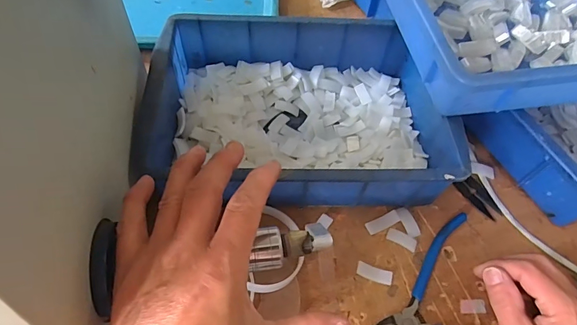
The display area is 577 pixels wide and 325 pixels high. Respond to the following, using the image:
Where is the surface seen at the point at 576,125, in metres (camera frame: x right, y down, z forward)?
(0.342, -0.044, 0.461)

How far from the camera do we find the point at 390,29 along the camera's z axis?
1.431 feet

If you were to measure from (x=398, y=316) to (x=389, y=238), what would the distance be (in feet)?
0.24

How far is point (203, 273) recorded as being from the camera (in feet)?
0.65

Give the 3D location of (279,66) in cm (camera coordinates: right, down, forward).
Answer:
(-1.1, -11.6, 46.2)

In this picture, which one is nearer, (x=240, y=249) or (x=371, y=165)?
(x=240, y=249)

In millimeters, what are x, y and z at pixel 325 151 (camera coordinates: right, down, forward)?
(39, -12, 411)

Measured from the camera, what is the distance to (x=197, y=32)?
0.43 m

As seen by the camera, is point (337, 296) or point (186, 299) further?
point (337, 296)

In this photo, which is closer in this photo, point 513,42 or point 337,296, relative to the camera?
point 337,296

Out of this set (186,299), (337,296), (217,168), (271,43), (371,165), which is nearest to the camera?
(186,299)

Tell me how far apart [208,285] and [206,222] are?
3.8 cm

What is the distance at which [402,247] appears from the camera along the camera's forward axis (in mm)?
383

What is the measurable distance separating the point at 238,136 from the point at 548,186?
0.32 m

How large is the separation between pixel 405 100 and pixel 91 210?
0.36 metres

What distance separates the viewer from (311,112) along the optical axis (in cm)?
44.6

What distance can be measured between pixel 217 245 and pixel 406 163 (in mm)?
248

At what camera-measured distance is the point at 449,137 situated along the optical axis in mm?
360

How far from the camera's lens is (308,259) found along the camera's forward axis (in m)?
0.37

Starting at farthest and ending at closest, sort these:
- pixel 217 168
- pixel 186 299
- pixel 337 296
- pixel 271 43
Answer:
pixel 271 43
pixel 337 296
pixel 217 168
pixel 186 299

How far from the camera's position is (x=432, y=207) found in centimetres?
40.8

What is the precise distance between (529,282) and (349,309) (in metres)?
0.15

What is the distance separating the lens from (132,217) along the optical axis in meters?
0.24
